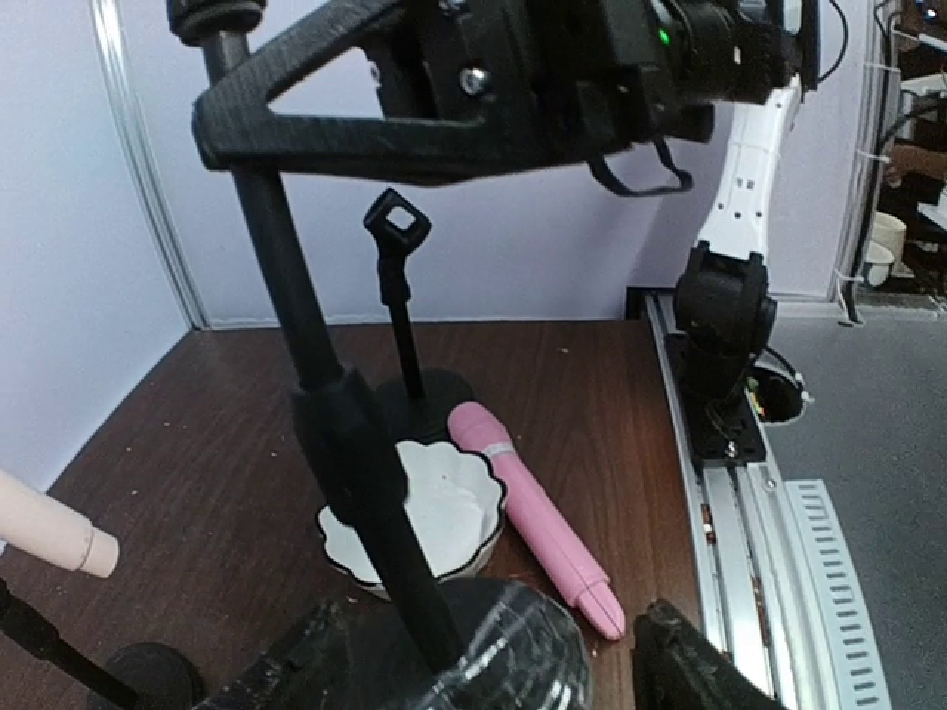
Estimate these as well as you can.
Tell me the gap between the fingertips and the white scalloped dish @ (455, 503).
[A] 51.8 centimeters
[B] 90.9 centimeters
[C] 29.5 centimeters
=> C
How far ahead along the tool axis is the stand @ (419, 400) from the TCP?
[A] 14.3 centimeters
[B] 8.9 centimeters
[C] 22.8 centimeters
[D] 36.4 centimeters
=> D
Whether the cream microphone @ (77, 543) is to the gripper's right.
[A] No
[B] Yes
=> A
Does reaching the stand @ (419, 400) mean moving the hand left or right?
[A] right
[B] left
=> B
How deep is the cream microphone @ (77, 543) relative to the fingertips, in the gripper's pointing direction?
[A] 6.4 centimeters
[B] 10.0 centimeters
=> A
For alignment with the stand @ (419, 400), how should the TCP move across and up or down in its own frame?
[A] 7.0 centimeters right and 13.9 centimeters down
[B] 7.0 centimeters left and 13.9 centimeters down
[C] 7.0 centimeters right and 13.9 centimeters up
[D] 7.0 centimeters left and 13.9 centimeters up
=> B
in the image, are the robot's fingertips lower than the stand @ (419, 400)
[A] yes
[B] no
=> A
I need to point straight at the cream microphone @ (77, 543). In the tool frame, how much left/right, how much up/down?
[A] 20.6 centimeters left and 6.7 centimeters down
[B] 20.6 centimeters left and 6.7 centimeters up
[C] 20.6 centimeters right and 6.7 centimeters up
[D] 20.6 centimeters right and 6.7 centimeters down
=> A
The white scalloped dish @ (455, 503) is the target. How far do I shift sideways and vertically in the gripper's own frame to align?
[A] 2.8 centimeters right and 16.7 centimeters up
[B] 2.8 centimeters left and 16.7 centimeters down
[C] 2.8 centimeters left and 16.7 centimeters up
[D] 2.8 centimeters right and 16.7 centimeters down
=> B
